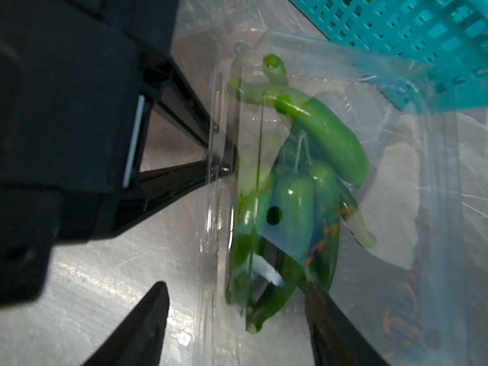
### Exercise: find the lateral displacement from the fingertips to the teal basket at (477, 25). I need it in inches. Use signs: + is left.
-4.9

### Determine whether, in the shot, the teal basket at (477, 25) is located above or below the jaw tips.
above

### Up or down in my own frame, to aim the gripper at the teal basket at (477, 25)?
up

